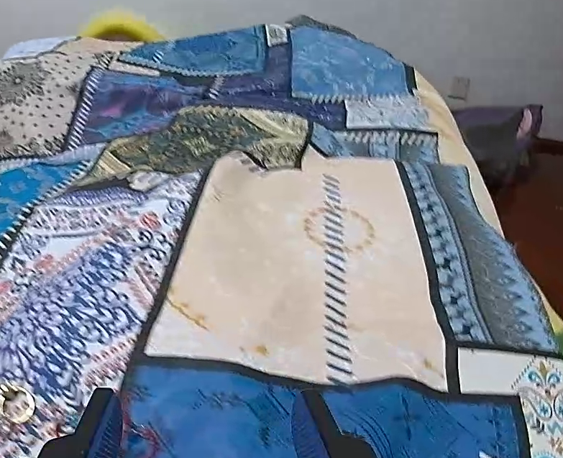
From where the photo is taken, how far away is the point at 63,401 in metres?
0.19

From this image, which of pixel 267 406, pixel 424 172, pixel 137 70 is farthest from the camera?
pixel 137 70

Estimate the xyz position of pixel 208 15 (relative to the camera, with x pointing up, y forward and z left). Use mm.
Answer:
(730, 1371, 216)

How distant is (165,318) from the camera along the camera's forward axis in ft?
0.76

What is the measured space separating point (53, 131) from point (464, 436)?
2.079 feet

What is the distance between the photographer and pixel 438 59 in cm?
153.6

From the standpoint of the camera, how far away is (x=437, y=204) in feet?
1.16

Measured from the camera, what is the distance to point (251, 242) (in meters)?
0.30

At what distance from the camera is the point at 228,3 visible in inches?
53.28

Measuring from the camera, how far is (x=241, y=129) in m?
0.51

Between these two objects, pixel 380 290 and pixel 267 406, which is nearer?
pixel 267 406

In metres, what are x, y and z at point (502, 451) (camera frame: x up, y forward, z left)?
(-0.103, 0.182, -0.116)

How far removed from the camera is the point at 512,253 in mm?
319

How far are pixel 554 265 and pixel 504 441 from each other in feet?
4.45

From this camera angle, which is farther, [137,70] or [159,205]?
[137,70]

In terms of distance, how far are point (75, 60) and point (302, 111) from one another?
391mm

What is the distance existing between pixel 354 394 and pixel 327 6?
1464 millimetres
